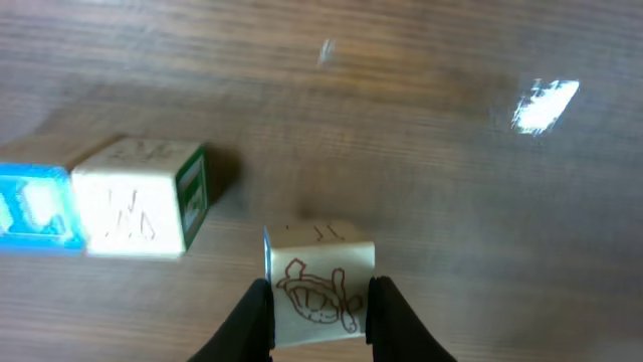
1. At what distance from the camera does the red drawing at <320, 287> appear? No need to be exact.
9 cm
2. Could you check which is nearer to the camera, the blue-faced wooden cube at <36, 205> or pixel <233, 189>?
The blue-faced wooden cube at <36, 205>
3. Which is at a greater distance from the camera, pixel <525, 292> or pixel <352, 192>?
Pixel <525, 292>
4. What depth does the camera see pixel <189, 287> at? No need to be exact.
15 cm
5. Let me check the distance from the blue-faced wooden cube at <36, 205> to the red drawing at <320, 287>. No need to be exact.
9 cm
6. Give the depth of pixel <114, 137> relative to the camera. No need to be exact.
12 cm
